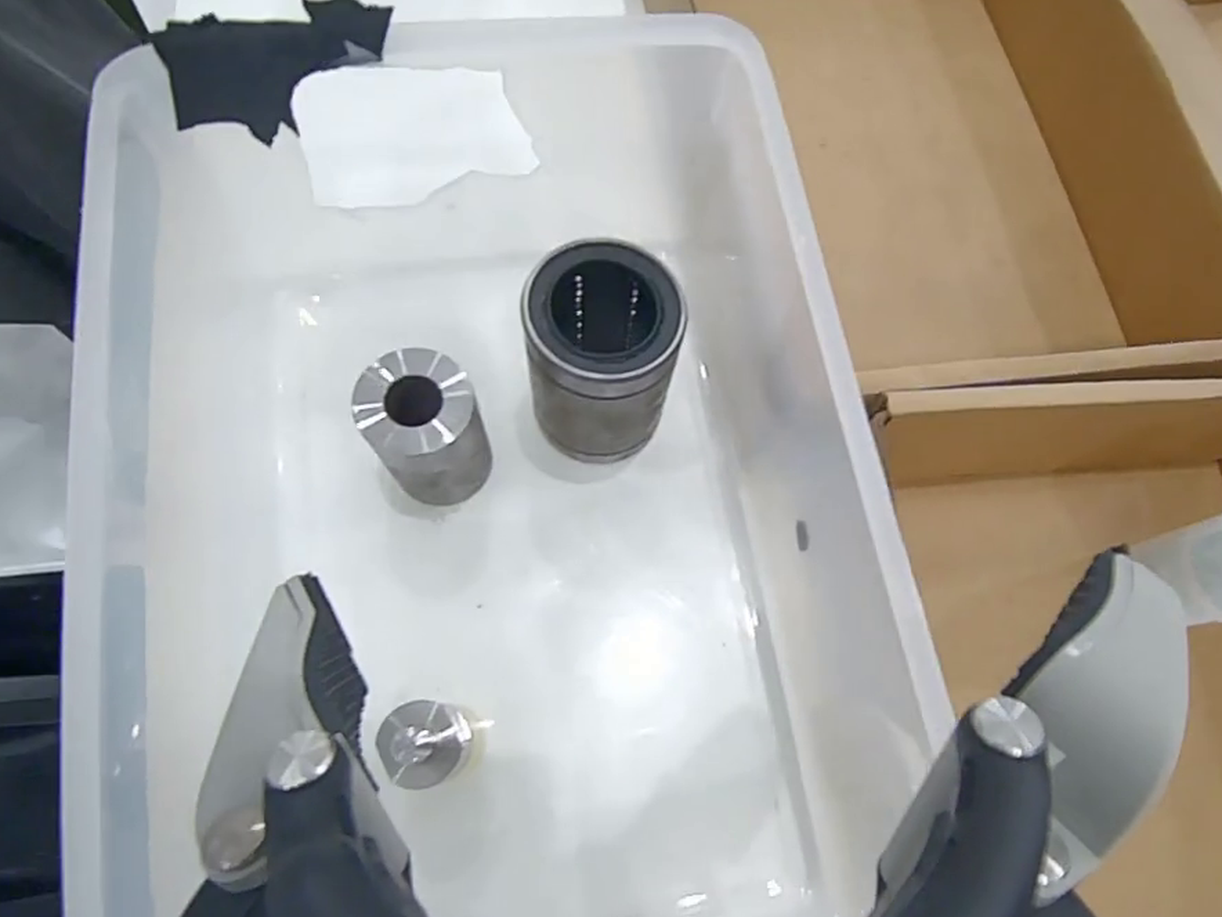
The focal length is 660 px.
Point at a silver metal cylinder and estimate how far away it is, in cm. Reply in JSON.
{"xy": [414, 410], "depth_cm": 21.8}
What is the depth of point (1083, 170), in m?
0.32
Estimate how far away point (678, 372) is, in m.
0.28
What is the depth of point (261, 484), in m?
0.24
